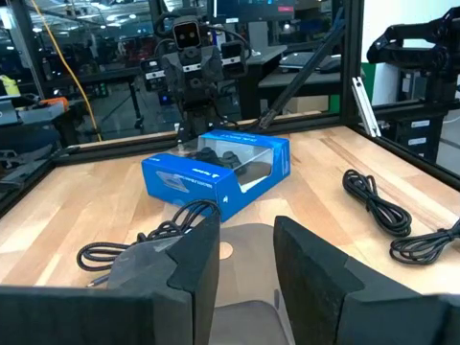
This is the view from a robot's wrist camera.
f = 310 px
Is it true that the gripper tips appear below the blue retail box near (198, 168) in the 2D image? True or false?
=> True.
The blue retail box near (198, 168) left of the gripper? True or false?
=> True.
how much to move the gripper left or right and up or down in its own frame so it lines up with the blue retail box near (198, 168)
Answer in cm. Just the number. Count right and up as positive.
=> (-4.2, -9.3)
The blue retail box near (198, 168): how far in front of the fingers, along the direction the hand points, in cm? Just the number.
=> 34.5
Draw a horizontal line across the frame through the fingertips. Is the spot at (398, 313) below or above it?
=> Below.
